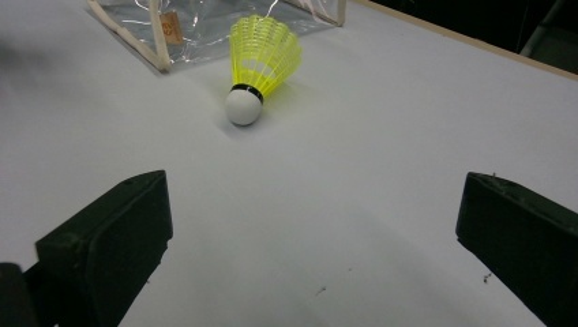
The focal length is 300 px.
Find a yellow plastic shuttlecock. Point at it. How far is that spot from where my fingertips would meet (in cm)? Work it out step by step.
Where the fingertips would meet: at (312, 180), depth ≈ 11.2 cm
Yellow plastic shuttlecock: at (266, 49), depth ≈ 22.6 cm
Ahead = object depth − fingertip depth = 22.6 − 11.2 = 11.4 cm
Right of the fingertips ≈ -2.6 cm
Down from the fingertips ≈ -9.3 cm
Distance = √(ahead² + right² + down²) = √(11.4² + (-2.6)² + (-9.3)²) = 14.9 cm
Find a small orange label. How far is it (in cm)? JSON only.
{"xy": [169, 19], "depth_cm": 28.1}
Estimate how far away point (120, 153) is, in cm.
19.9
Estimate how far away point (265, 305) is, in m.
0.136
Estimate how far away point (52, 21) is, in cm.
33.8
